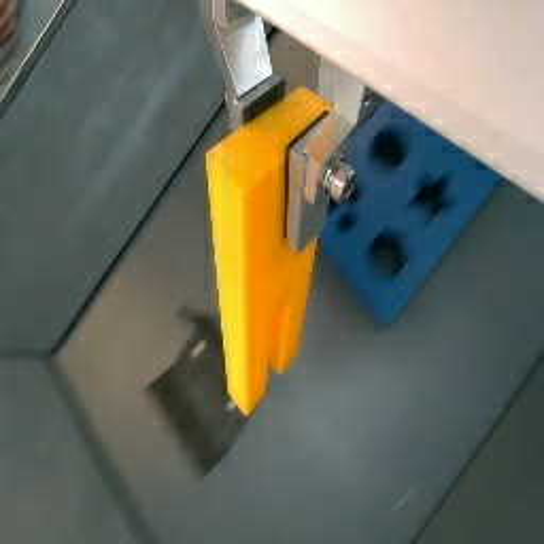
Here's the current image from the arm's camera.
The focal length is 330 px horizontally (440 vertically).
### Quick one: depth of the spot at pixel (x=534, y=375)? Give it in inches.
14.1 inches

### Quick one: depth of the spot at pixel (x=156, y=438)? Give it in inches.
18.6 inches

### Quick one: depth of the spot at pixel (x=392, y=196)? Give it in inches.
15.1 inches

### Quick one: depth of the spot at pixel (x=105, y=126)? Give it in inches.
18.9 inches

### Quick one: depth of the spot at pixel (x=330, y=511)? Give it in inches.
15.7 inches

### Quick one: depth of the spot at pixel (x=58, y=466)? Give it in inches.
18.2 inches

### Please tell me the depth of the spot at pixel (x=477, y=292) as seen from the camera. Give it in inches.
15.4 inches

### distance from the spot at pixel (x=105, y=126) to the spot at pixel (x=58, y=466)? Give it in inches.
14.6 inches

